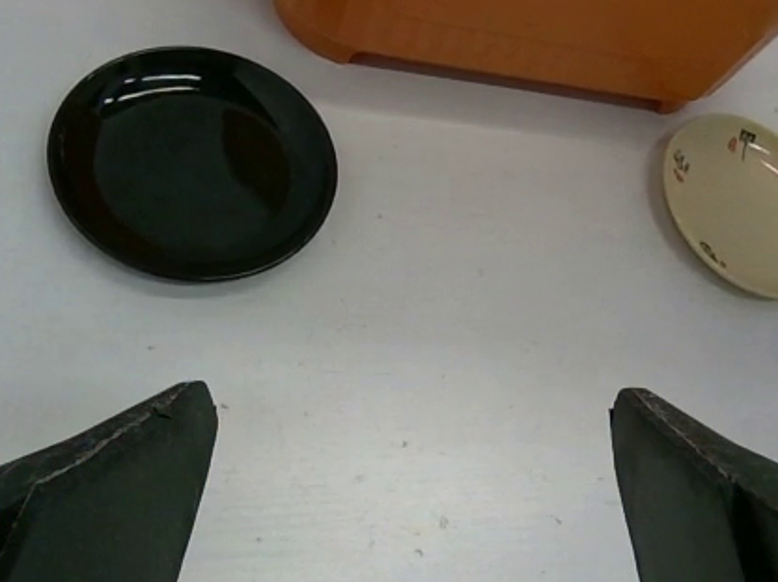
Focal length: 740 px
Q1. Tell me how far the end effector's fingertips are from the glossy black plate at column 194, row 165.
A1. The straight-line distance between the gripper tips and the glossy black plate at column 194, row 165 is 30.4 centimetres.

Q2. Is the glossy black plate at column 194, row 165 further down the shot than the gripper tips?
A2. No.

